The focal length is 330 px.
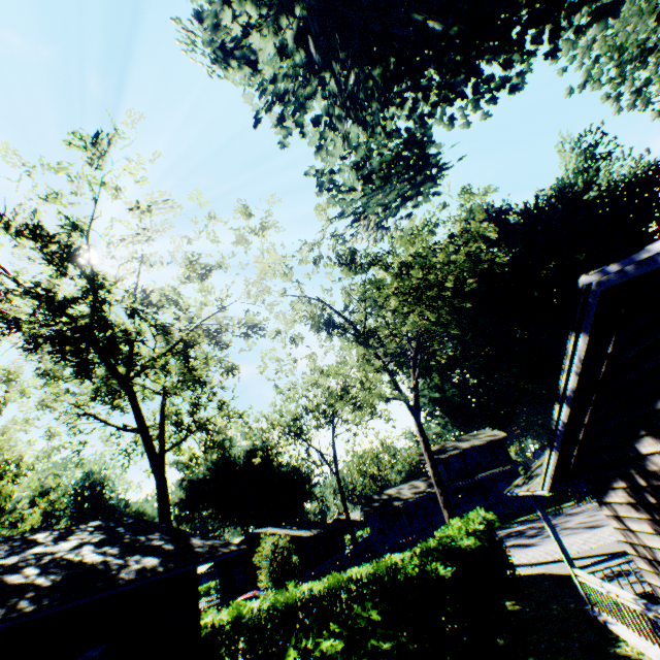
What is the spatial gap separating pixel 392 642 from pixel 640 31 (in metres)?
14.5

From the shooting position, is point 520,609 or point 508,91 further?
point 520,609

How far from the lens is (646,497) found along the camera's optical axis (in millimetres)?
5344

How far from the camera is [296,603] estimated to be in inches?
678

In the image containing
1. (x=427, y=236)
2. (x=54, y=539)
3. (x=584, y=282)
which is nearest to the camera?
(x=584, y=282)

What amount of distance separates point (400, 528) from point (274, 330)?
33511mm

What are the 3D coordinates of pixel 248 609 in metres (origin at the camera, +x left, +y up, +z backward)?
(4.29, -14.65, -17.27)

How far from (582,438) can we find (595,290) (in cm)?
414

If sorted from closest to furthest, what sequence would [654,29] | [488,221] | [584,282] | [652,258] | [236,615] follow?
[652,258], [584,282], [654,29], [236,615], [488,221]

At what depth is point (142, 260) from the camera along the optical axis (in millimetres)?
14656

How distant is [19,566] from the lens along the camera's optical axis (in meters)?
7.45

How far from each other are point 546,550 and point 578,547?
1.77m

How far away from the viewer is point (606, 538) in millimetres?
16516

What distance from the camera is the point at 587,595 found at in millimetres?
9805

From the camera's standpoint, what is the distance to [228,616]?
1731 cm

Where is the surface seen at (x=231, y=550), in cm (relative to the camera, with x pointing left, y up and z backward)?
(249, -557, -834)

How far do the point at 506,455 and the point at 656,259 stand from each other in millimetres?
47014

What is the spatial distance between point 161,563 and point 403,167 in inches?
434

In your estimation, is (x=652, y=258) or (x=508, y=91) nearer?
(x=652, y=258)

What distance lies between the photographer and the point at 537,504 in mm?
11047

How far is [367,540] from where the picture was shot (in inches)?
1957

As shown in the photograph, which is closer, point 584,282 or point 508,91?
point 584,282

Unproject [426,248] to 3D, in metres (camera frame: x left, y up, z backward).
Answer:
(-7.10, 6.04, -24.30)
